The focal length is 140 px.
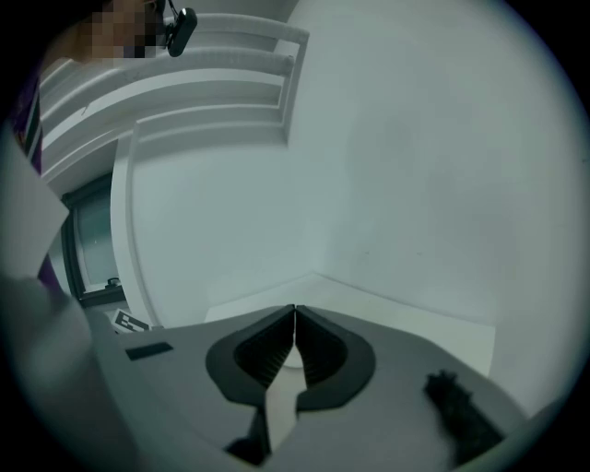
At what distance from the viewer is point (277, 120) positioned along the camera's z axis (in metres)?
0.788

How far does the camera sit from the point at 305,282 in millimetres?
700

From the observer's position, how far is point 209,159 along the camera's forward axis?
616mm

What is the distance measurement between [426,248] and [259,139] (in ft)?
3.094

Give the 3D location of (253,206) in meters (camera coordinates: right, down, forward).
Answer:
(-0.224, -0.151, 0.708)

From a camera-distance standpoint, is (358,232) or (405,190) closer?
(405,190)

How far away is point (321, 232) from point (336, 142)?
0.400 meters

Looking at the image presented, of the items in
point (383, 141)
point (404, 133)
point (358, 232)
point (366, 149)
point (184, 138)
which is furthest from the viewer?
point (184, 138)

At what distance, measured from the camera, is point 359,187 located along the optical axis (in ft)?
1.392

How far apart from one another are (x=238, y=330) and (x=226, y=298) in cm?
69.5

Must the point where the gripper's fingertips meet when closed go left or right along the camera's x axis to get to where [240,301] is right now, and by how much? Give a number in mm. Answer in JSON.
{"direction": "left", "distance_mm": 267}

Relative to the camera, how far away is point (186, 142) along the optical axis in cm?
55.8

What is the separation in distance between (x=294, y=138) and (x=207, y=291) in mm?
939

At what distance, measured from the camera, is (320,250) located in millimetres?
708

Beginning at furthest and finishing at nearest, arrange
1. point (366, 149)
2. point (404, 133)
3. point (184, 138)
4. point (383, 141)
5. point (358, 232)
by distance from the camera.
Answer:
point (184, 138) → point (358, 232) → point (366, 149) → point (383, 141) → point (404, 133)

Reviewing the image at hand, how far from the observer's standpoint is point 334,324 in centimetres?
7.3

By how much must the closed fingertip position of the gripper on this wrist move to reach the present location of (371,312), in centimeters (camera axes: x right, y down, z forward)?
(23.3, 18.0, 25.6)

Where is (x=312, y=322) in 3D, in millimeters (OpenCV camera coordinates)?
(10, 57, 82)

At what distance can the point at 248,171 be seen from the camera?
70.1 centimetres

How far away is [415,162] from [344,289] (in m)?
0.494

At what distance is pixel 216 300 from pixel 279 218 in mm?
550

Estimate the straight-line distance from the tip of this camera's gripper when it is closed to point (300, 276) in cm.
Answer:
71.5

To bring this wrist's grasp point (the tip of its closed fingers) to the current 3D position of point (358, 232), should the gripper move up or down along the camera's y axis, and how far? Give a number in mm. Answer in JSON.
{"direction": "up", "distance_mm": 63}

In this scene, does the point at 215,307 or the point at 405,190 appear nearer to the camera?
the point at 405,190

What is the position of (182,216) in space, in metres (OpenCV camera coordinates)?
(-0.547, -0.094, 0.560)

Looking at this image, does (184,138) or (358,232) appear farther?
(184,138)

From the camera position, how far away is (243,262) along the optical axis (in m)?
0.673
